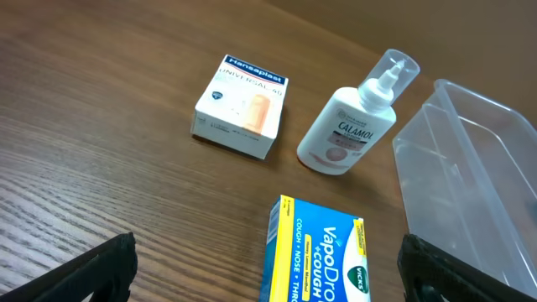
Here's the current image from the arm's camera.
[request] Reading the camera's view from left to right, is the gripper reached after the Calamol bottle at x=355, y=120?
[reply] no
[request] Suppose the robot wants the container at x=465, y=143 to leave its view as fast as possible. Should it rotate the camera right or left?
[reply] left
